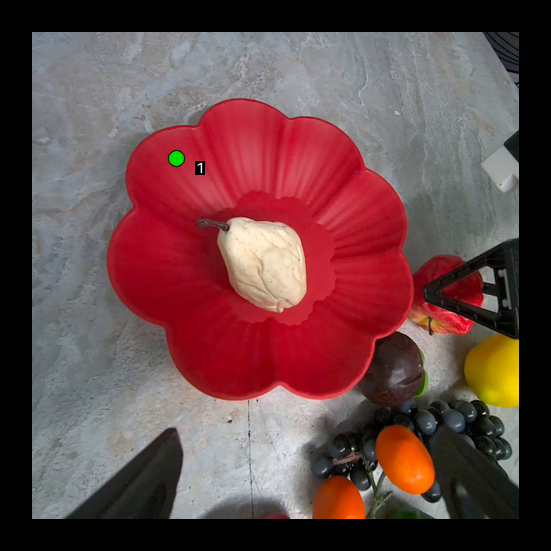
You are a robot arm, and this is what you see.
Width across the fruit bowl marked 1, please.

0.246m

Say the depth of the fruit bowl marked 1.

0.232m

